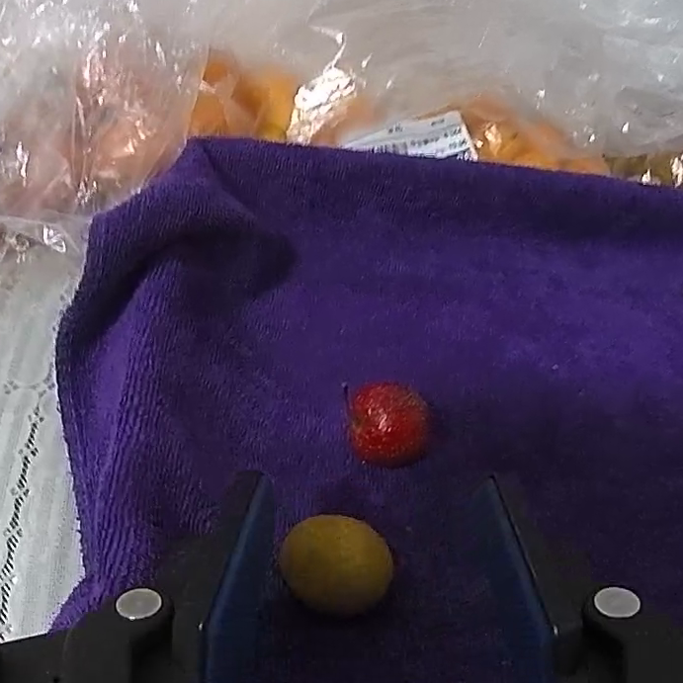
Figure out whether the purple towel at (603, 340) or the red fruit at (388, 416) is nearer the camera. the red fruit
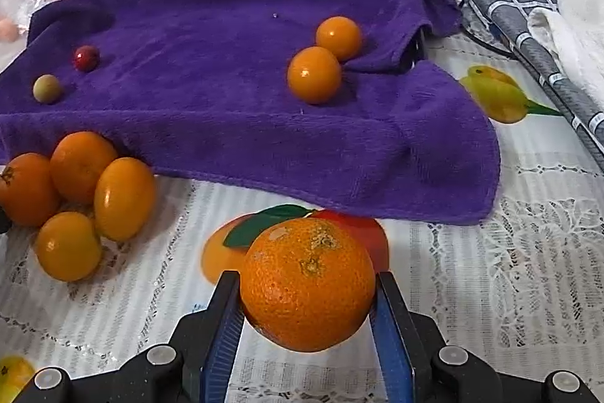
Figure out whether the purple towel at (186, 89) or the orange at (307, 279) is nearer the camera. the orange
